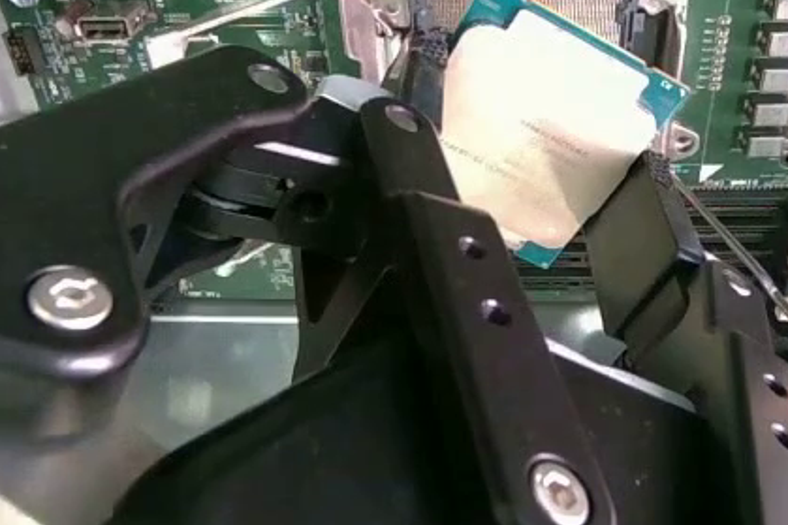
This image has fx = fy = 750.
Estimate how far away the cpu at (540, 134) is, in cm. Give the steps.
Real span ~ 4.3 cm
Opposite edges: (445, 77), (619, 181)
Apparent span = sqrt((619 - 445)**2 + (181 - 77)**2) = 203 px
Distance from the camera = focal length * real span / apparent span = 750 * 4.3 / 203 = 15.9 cm
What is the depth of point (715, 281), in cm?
12.3
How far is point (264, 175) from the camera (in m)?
0.106
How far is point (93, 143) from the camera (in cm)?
8.1
